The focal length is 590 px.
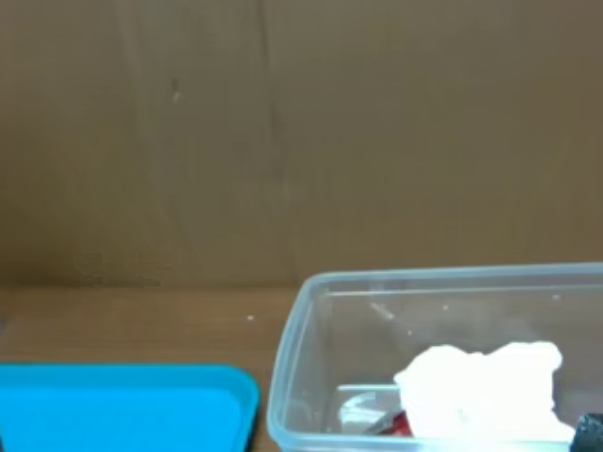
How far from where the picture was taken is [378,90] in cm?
57.0

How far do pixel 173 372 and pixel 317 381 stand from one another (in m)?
0.143

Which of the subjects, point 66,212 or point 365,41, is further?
point 66,212

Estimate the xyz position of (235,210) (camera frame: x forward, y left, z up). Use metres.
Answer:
(0.649, 0.073, 0.017)

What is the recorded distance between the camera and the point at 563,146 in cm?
55.9

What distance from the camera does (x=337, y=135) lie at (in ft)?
1.950

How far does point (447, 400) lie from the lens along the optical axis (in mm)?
405

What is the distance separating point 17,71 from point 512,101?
20.27 inches

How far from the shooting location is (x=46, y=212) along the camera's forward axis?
69.9cm

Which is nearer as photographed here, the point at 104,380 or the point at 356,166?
the point at 104,380

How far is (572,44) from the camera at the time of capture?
0.524 m

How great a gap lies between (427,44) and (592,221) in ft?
0.774

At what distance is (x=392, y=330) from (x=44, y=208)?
45.7 cm

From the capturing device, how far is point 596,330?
1.451ft

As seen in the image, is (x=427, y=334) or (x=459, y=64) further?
(x=459, y=64)

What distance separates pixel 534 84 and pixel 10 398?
1.798 ft

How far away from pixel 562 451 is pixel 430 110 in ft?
1.193

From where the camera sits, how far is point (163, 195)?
65.9 cm

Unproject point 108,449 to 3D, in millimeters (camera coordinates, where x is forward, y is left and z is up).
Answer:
(440, 146, -169)

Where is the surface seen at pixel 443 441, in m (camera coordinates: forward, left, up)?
(0.283, -0.067, -0.103)

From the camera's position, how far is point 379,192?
61.0cm

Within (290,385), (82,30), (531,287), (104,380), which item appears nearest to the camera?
(290,385)

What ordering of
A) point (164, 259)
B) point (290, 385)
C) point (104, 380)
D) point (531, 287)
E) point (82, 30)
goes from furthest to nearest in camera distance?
1. point (164, 259)
2. point (82, 30)
3. point (104, 380)
4. point (531, 287)
5. point (290, 385)
